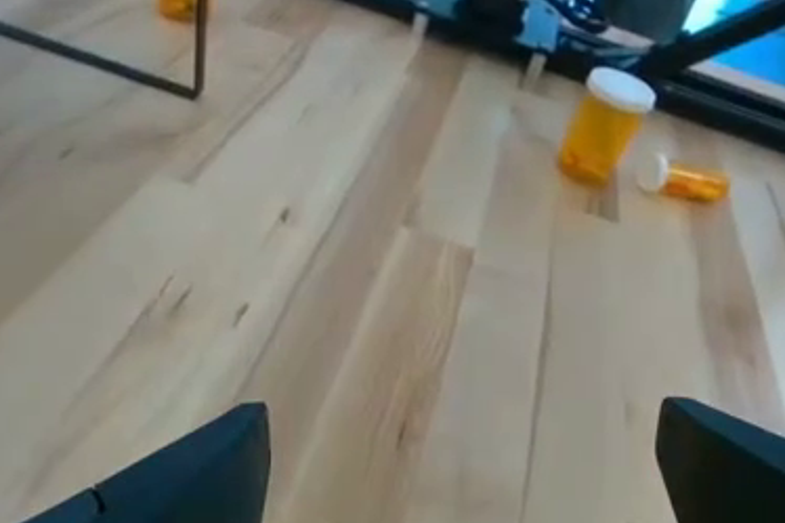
Alignment to the white cap at pixel (x=620, y=89), two components please: lateral and vertical.

Roughly 5.1 inches right and 1.6 inches up.

Along the approach direction, how far is the white cap at pixel (x=620, y=89) past the fingertips?

14.3 inches.

